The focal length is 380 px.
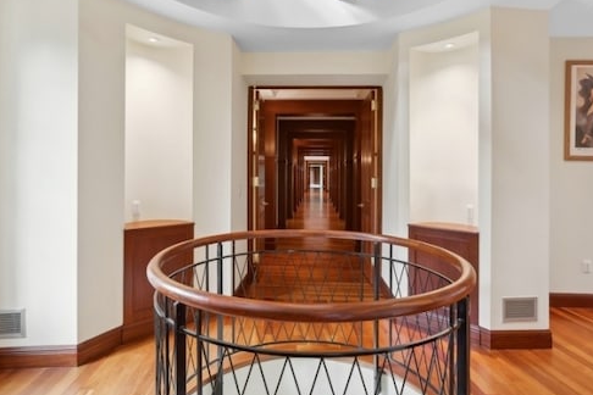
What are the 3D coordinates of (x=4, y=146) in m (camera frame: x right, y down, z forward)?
(-1.98, -0.35, 2.56)

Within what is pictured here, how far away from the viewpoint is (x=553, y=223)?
380 cm

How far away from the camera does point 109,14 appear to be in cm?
277

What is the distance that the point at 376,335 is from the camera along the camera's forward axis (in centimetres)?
245

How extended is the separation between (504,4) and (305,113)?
3.64 m

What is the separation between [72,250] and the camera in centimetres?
263

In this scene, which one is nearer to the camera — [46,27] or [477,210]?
[46,27]

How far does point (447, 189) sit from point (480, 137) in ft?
2.14

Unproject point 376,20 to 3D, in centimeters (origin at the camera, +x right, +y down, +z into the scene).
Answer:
(66, -148, 312)

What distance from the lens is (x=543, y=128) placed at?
9.79 ft

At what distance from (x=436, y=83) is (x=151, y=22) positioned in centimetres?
254

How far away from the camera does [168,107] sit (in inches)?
136

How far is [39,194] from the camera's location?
259 cm

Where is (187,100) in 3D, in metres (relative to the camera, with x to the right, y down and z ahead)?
(-1.00, -0.89, 3.44)

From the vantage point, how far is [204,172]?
353 centimetres

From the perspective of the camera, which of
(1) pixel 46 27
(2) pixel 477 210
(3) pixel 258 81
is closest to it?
(1) pixel 46 27

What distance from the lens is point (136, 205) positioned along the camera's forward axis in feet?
11.4

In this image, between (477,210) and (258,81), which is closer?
(477,210)

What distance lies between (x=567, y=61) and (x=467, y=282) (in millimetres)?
3397

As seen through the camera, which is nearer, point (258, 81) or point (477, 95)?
point (477, 95)

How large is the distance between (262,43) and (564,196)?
3.34m

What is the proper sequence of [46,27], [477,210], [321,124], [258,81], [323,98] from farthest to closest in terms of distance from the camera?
[321,124] > [323,98] > [258,81] > [477,210] > [46,27]

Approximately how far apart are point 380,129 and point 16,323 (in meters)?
3.68
